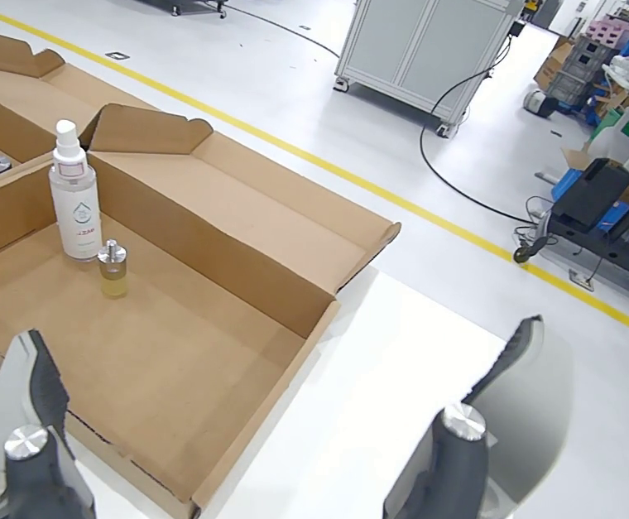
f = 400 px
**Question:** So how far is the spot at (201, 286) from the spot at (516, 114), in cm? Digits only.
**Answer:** 409.3

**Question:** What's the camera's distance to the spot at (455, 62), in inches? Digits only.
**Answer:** 106.1

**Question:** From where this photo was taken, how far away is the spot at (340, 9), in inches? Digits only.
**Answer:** 215.5

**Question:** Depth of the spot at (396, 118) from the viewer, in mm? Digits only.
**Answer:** 2894

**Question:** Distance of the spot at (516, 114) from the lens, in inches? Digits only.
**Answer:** 149.8

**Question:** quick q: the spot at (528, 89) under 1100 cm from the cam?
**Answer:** Yes

